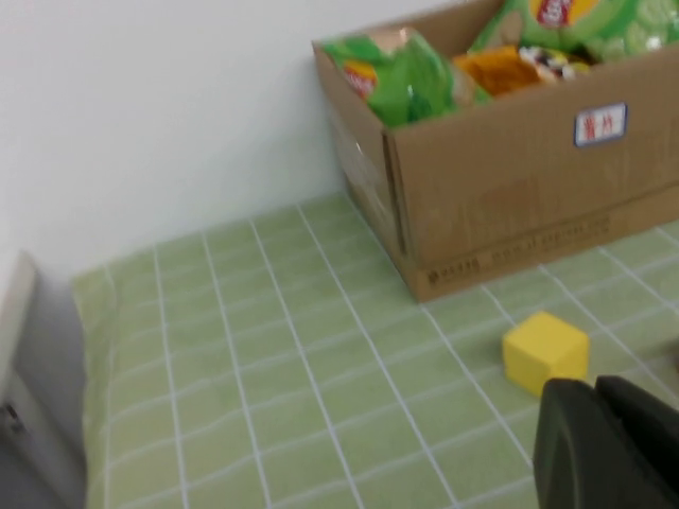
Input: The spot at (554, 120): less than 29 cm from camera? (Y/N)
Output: N
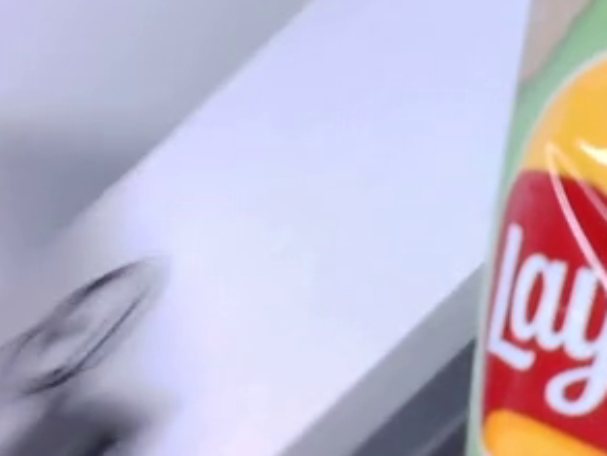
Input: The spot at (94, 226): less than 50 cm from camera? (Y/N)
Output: N
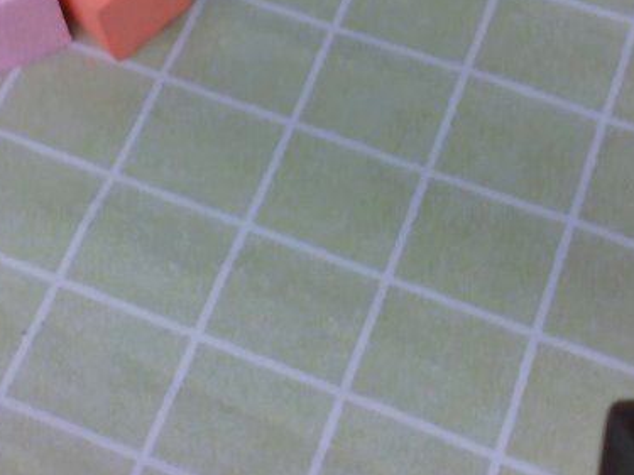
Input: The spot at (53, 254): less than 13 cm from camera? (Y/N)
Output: N
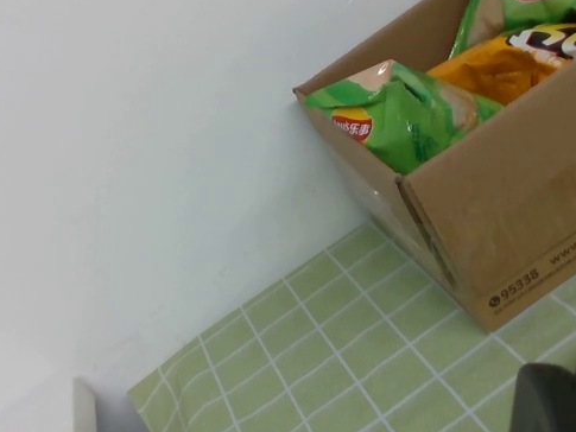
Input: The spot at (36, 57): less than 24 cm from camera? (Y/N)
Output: N
